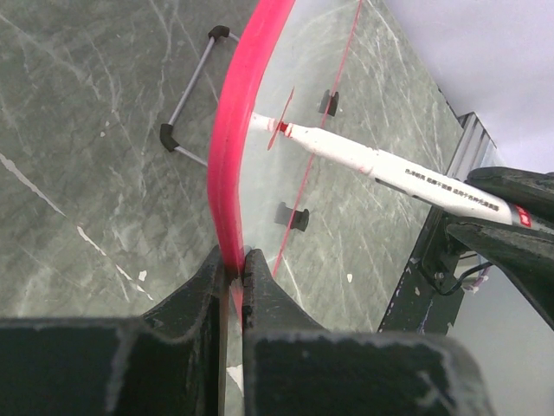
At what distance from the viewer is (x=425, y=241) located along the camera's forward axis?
1.796 feet

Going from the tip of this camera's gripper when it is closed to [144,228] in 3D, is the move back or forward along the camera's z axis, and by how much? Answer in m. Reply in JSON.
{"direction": "forward", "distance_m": 0.158}

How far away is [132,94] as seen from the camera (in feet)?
1.054

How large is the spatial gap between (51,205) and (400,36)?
600 millimetres

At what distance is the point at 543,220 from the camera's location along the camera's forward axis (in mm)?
116

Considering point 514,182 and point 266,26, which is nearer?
point 266,26

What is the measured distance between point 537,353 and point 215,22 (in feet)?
2.559

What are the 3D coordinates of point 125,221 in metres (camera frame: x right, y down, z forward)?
(-0.124, 0.011, 0.298)

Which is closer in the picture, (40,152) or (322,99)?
(40,152)

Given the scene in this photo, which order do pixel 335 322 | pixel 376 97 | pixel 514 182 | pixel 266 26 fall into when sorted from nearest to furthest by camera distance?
pixel 266 26 < pixel 514 182 < pixel 335 322 < pixel 376 97

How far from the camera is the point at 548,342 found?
0.742 meters

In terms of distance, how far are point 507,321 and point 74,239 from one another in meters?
0.693

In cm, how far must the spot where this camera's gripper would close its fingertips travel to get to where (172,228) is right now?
18.9

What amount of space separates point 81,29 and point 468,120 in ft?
2.219

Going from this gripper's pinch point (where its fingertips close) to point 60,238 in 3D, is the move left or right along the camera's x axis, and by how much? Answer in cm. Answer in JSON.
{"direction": "left", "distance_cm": 14.6}

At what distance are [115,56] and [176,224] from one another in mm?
157

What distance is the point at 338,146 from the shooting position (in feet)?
0.382

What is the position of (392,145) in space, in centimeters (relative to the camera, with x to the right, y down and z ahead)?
(16.7, -9.1, 55.4)

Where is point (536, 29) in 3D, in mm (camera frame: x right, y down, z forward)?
(404, -279, 604)

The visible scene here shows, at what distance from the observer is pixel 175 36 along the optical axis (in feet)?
1.182

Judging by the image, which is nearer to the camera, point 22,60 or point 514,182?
point 514,182

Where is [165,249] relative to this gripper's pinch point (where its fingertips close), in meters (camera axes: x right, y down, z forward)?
(-0.080, 0.017, 0.166)

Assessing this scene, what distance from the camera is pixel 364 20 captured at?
0.580m

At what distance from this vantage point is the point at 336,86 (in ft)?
1.649

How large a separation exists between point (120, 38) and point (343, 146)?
295 millimetres

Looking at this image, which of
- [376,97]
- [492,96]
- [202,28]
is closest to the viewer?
[202,28]

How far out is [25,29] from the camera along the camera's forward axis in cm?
27.7
